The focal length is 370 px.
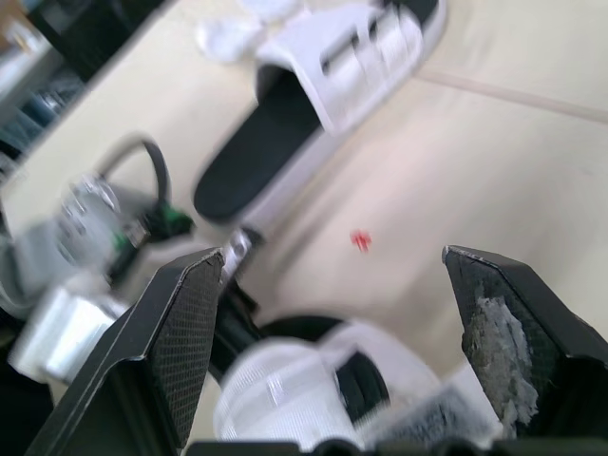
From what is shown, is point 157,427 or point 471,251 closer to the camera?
point 157,427

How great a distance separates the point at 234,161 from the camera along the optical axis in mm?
287

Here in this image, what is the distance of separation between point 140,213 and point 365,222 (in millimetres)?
141

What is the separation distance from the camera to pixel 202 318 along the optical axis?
8.5cm

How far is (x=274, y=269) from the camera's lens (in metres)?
0.260

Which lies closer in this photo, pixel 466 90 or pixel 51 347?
pixel 51 347

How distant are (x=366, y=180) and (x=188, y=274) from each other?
7.67 inches

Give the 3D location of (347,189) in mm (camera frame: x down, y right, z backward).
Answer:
(-30, 30, -260)

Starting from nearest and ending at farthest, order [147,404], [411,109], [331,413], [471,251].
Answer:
[147,404]
[471,251]
[331,413]
[411,109]

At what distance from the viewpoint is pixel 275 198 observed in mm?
262

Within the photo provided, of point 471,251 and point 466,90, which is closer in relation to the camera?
point 471,251

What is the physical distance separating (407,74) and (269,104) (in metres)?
0.107

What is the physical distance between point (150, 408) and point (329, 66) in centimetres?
23.8

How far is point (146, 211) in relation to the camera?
0.750 feet

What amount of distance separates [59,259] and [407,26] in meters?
0.274

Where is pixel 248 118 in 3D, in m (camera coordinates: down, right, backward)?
(-0.093, -0.045, -0.303)

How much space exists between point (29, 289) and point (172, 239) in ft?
0.352

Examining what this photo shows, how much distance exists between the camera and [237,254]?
184mm

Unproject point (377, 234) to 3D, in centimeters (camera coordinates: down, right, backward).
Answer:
(0.1, 4.6, -23.2)

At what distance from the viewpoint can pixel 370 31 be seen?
0.249 meters

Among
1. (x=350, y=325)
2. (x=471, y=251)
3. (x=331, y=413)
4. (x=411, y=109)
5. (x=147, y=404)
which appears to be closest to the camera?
(x=147, y=404)

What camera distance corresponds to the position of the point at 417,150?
0.247 metres

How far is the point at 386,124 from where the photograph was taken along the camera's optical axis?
271 millimetres
